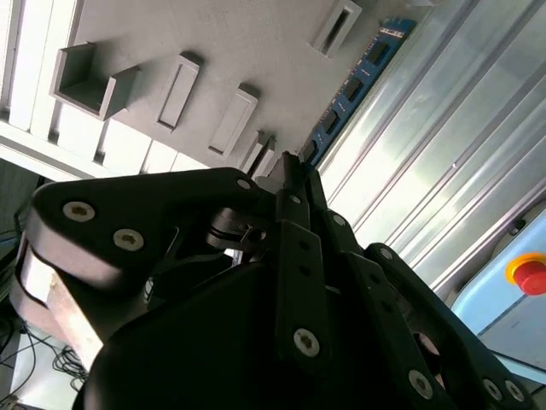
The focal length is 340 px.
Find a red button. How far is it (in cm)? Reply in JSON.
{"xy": [530, 277], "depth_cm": 28.4}
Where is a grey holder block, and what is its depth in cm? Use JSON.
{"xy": [101, 97], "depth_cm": 24.7}
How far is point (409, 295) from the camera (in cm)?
11.0
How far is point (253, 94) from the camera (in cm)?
25.8
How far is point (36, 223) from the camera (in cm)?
7.0
